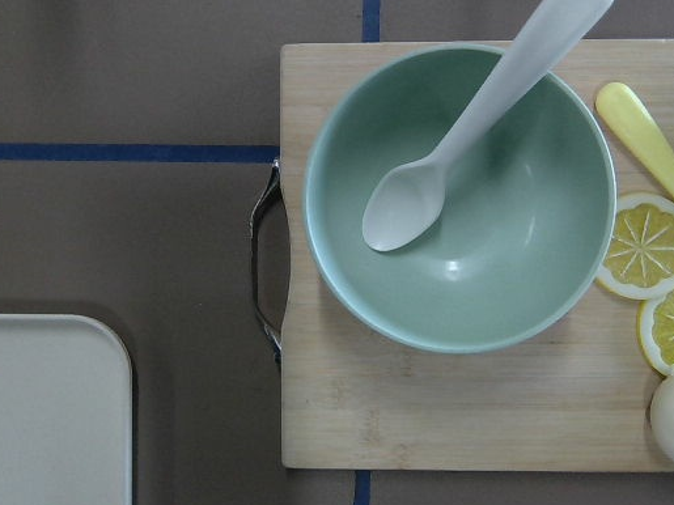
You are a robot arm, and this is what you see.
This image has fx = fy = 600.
real distance pixel (x=386, y=164) to pixel (x=491, y=254):
2.8 in
lens-to-pixel (x=600, y=310) distance:
13.0 in
pixel (x=386, y=164) or pixel (x=101, y=46) in front:
pixel (x=386, y=164)
pixel (x=20, y=242) vs pixel (x=491, y=254) nearer:
pixel (x=491, y=254)
estimated depth of pixel (x=38, y=429):
14.5 in
